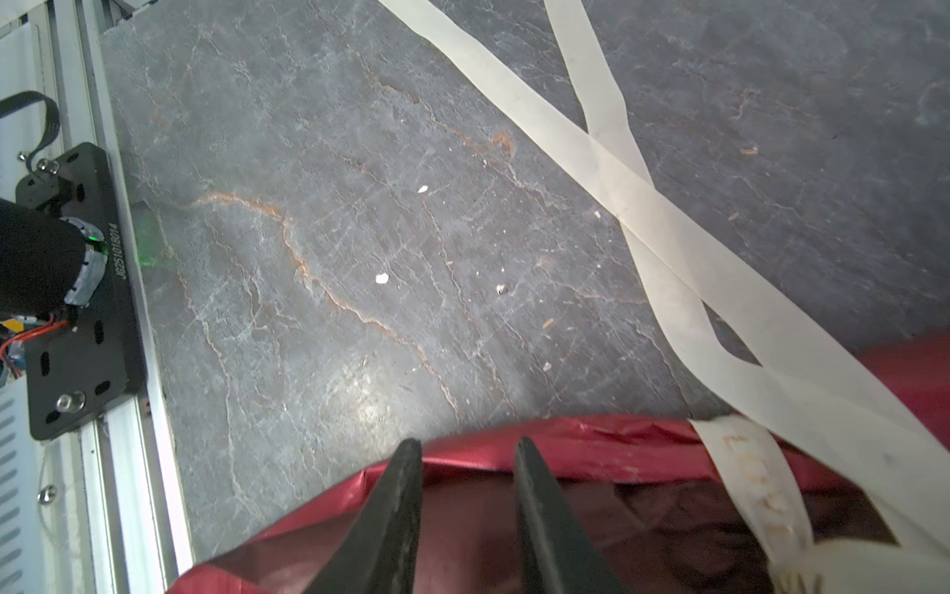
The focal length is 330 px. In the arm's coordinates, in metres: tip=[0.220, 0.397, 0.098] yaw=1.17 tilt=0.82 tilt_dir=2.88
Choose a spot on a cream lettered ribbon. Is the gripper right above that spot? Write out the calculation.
Cream lettered ribbon: at (668, 231)
Going straight down, the gripper lands at: (487, 446)
Error right in the image ≈ 0.104 m
Error up in the image ≈ 0.103 m
Image right, in the arm's axes = (cos(yaw), sin(yaw)) = (cos(1.17), sin(1.17)) = (0.390, 0.921)
Image up, in the arm's axes = (-sin(yaw), cos(yaw)) = (-0.921, 0.390)
Move = error right × image right + error up × image up = 0.104 × (0.390, 0.921) + 0.103 × (-0.921, 0.390) = (-0.054, 0.136) m
Goal = tip + move = (0.220, 0.397) + (-0.054, 0.136) = (0.166, 0.533) m
Distance to move = √((-0.054)² + 0.136²) = 0.146 m
Lined up (within 0.02 m)? 0.146 ≥ 0.02, so no
